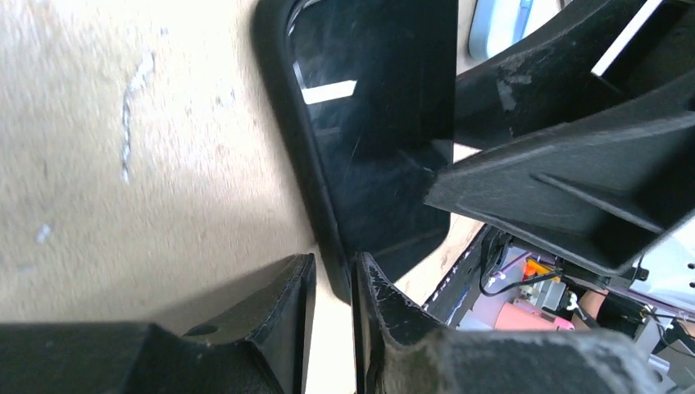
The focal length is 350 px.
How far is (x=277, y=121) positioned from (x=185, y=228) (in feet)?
0.145

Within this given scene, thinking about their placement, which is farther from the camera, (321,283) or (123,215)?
(321,283)

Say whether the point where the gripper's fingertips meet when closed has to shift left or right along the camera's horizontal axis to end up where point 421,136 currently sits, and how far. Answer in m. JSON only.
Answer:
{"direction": "right", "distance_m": 0.039}

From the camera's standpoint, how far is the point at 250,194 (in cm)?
11.8

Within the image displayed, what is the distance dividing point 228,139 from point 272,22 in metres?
0.035

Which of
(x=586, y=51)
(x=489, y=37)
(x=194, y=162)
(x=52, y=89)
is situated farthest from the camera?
(x=489, y=37)

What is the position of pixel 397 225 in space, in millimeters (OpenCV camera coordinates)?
(23, 12, 177)

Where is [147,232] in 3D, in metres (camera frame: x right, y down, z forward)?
(-0.055, 0.009, 0.094)

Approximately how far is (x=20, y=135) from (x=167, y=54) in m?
0.034

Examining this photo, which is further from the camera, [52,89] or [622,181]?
[622,181]

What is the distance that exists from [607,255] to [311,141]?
0.385 feet

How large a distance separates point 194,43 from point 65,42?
2.7cm

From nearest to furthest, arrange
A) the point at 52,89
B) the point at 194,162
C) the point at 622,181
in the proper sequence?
the point at 52,89
the point at 194,162
the point at 622,181

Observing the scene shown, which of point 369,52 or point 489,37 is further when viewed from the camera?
point 489,37

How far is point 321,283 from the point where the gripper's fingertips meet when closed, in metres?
0.029

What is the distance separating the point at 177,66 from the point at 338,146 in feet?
0.198

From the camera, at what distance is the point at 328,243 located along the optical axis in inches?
6.09

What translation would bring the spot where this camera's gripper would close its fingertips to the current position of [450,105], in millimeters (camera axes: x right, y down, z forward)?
(52, -68, 13)

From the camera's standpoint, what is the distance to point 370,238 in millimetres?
166

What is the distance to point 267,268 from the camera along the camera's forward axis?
0.448ft

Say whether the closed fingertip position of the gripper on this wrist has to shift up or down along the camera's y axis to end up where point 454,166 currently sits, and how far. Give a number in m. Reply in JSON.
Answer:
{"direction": "up", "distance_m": 0.036}

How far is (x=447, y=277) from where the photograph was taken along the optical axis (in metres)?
0.348

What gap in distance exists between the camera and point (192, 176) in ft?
0.324

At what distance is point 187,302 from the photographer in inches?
4.40

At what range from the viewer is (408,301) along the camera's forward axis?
9.1 centimetres

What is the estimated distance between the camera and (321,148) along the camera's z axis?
0.126 m

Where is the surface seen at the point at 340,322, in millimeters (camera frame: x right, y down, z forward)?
(-7, 69, 200)
